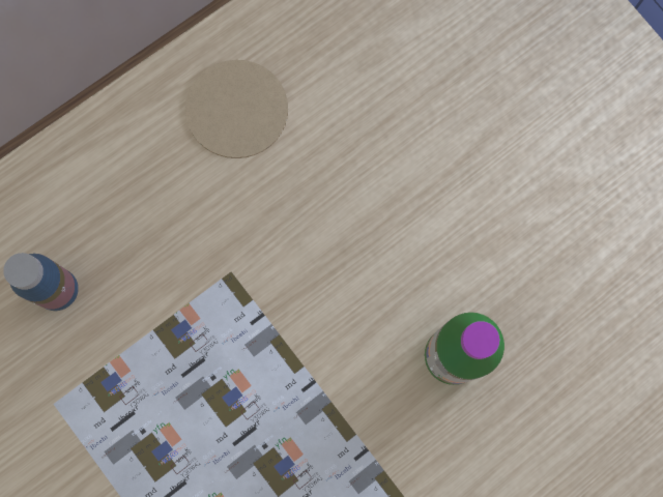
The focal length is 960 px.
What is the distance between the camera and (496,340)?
778mm

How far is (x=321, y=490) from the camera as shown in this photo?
35.88 inches

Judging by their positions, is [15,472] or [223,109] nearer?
[15,472]

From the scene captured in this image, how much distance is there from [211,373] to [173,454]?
8.4 cm

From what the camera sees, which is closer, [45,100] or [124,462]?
[124,462]

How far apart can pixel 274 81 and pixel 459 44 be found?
19.8cm

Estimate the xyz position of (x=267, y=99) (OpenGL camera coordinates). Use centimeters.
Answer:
(-6.5, 15.2, -98.0)

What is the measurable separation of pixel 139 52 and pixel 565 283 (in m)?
1.034

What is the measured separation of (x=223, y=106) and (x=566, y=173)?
1.171ft

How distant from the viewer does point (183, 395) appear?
926 mm

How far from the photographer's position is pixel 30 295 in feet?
2.808

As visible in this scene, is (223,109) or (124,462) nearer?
(124,462)

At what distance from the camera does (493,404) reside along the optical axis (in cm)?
92.9

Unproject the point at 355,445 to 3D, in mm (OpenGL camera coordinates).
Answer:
(23, -189, -920)

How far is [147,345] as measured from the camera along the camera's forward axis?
93.5cm

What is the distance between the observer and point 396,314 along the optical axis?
37.19 inches

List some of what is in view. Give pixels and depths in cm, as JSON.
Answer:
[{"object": "bottle", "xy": [40, 281], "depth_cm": 84.7}, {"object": "coaster", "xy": [236, 109], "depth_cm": 97.8}]

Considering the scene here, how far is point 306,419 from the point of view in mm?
924
